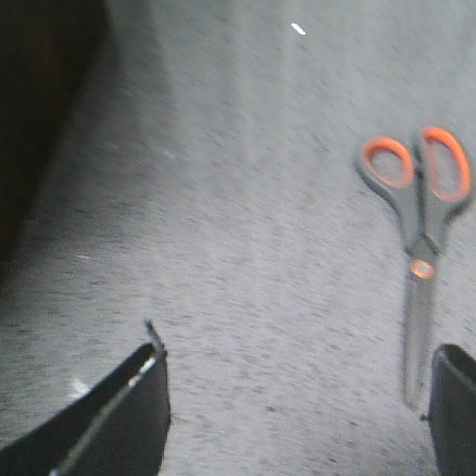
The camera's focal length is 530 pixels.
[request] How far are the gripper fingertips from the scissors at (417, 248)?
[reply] 8.7 in
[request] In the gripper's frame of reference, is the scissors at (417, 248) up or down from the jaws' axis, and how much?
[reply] 2.0 in down
